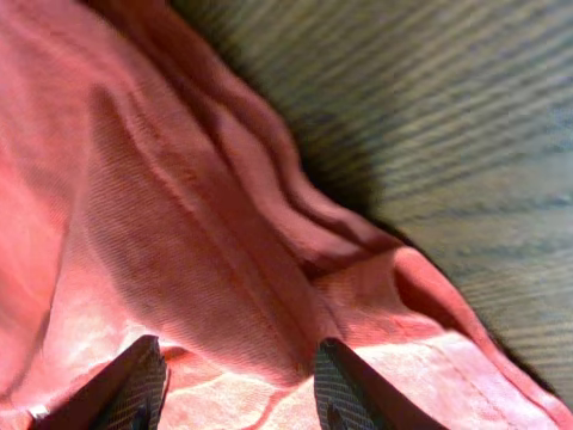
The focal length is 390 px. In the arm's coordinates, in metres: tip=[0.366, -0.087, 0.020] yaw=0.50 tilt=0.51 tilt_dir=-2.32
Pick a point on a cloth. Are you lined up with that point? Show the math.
Cloth: pixel (154, 227)
Where the gripper would land: (246, 340)
Offset right in the image ≈ -0.029 m
Offset up in the image ≈ 0.024 m
Image right, in the arm's axes = (cos(yaw), sin(yaw)) = (cos(0.50), sin(0.50)) = (0.878, 0.479)
Image up, in the arm's axes = (-sin(yaw), cos(yaw)) = (-0.479, 0.878)
Move = offset right · image right + offset up · image up = -0.029 · (0.878, 0.479) + 0.024 · (-0.479, 0.878) = (-0.037, 0.007) m
New position = tip + move = (0.366, -0.087) + (-0.037, 0.007) = (0.329, -0.080) m
Distance to move = √((-0.037)² + 0.007²) = 0.038 m
Lined up (within 0.02 m)? 0.038 ≥ 0.02, so no
